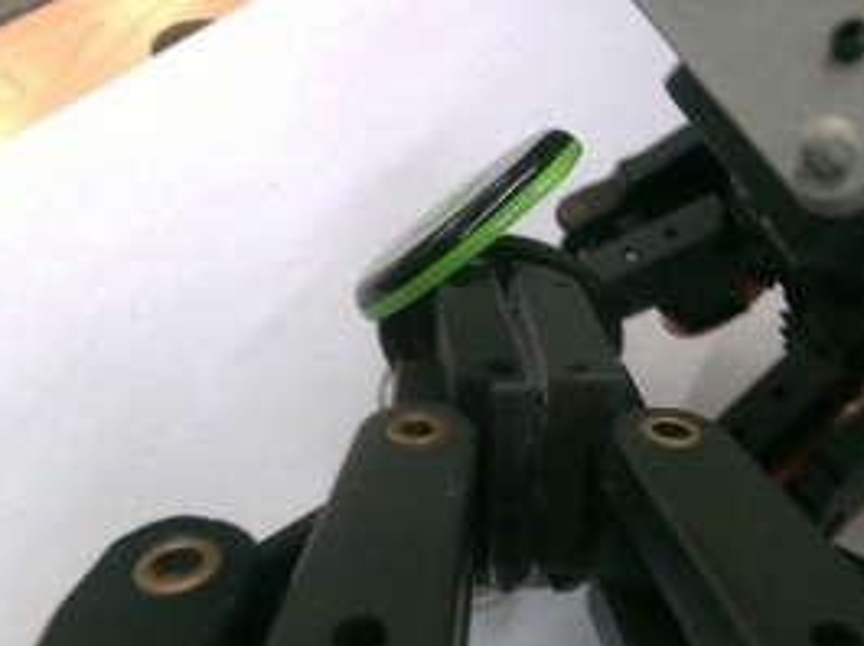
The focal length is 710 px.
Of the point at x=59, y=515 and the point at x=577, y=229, the point at x=59, y=515 is lower.
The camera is 0.195 m above the table.
